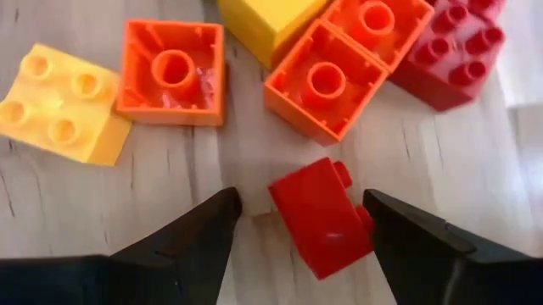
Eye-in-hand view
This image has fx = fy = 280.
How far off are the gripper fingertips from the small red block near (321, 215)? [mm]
From the end effector fingertips to the small red block near (321, 215) it is 26mm.
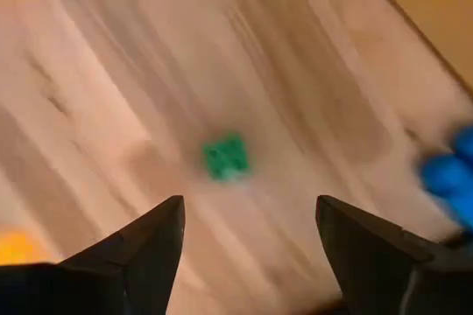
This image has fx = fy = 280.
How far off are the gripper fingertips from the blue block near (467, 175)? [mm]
From the end effector fingertips to the blue block near (467, 175) it is 180mm.
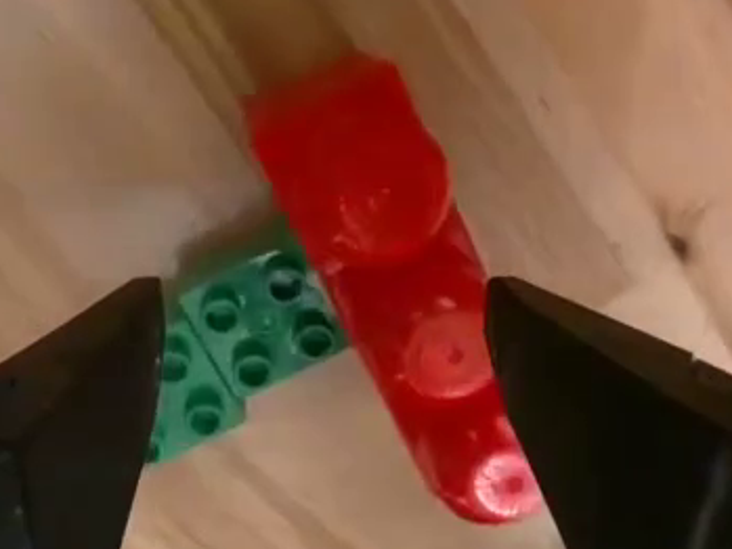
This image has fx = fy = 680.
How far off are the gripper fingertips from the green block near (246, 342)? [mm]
From the end effector fingertips to the green block near (246, 342) it is 55mm.
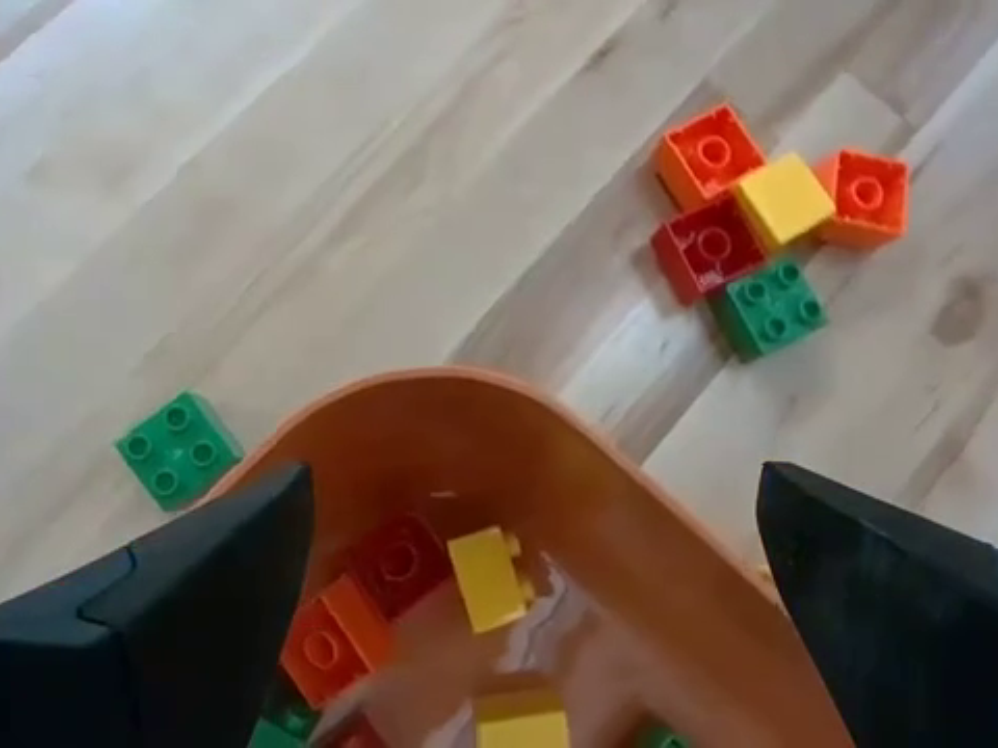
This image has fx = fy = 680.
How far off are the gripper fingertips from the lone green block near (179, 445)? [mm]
From the end effector fingertips to the lone green block near (179, 445) it is 177mm.
